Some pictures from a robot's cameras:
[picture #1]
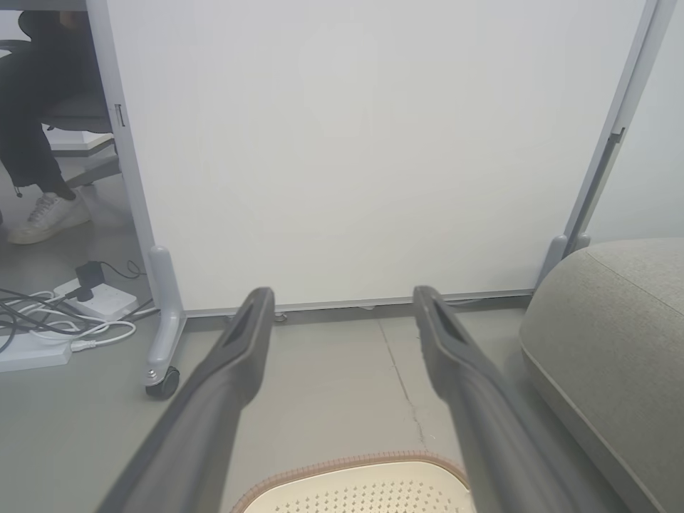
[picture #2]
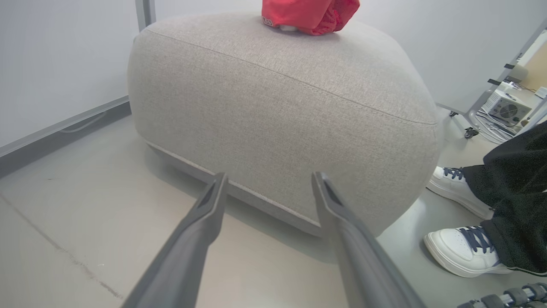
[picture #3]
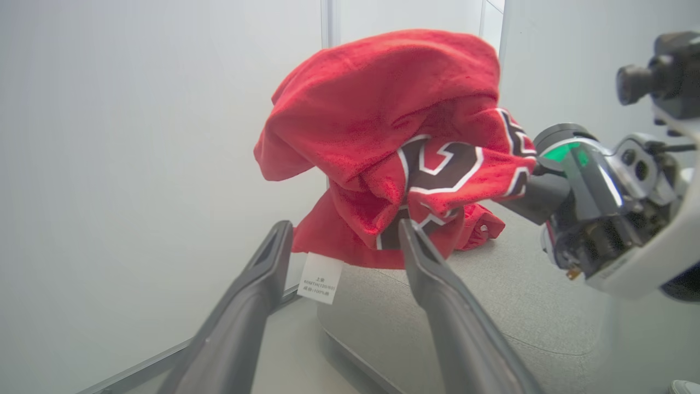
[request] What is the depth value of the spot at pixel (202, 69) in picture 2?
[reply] about 0.301 m
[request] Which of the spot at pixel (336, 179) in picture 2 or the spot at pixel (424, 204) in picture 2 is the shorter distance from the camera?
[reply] the spot at pixel (336, 179) in picture 2
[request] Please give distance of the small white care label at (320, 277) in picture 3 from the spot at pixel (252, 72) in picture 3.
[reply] about 0.627 m
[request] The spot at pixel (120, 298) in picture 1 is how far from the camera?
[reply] about 0.884 m
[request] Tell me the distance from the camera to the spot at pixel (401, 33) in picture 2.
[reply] about 1.022 m
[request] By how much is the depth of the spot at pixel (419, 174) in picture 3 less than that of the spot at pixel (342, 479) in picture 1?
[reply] 0.286 m
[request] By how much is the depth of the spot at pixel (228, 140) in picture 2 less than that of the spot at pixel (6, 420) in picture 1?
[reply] 0.262 m
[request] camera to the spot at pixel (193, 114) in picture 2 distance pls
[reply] about 0.334 m
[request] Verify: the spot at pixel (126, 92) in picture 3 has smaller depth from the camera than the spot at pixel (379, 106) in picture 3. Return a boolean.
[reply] false
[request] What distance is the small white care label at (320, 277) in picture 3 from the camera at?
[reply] about 0.167 m
